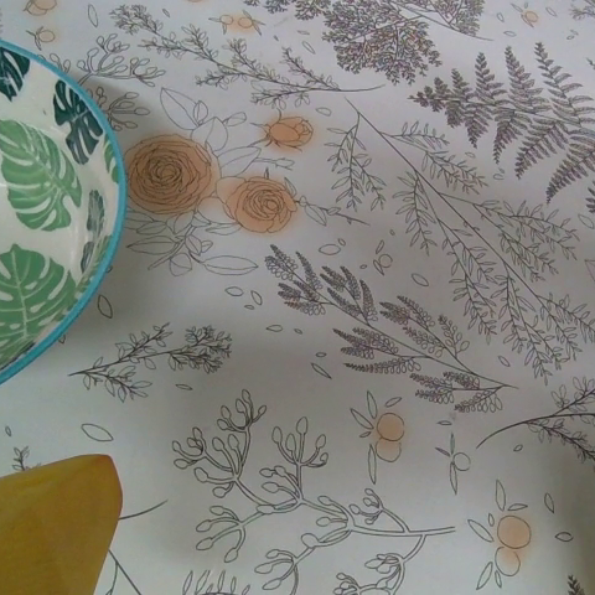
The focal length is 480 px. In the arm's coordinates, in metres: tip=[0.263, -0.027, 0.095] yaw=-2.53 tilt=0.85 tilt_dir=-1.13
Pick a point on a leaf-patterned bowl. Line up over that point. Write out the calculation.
Leaf-patterned bowl: pixel (24, 211)
Going straight down, the gripper lands at: (313, 483)
Gap right in the image: about -0.110 m
Gap up in the image: about 0.093 m
Image right, in the arm's axes = (cos(yaw), sin(yaw)) = (cos(-2.53), sin(-2.53)) = (-0.819, -0.574)
Image up, in the arm's axes = (-sin(yaw), cos(yaw)) = (0.574, -0.819)
Move = gap right * image right + gap up * image up = -0.110 * (-0.819, -0.574) + 0.093 * (0.574, -0.819) = (0.143, -0.013) m
New position = tip + move = (0.263, -0.027) + (0.143, -0.013) = (0.406, -0.040) m
Distance to move = sqrt(0.143^2 + (-0.013)^2) = 0.144 m
Lined up before moving (within 0.02 m)? 0.144 >= 0.02, so no
